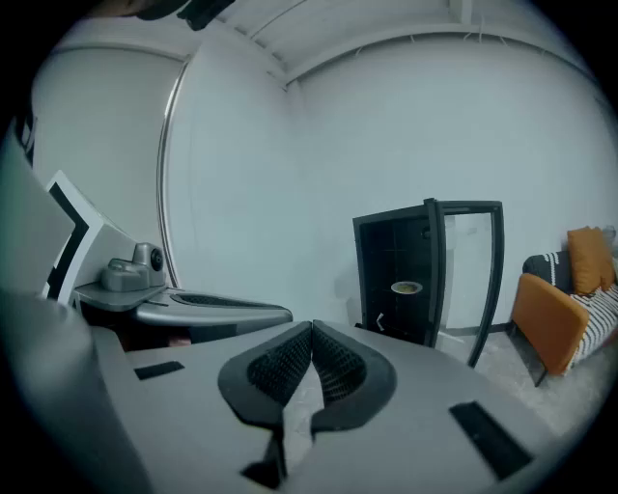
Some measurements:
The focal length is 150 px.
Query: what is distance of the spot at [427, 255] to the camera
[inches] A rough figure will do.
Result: 27 in
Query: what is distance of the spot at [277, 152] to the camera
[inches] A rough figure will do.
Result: 45 in
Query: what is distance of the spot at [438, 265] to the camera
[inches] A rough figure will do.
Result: 14 in
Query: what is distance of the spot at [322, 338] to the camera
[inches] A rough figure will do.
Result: 3 in
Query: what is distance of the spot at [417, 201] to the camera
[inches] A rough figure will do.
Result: 33 in
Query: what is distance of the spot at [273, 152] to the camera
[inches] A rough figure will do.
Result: 44 in
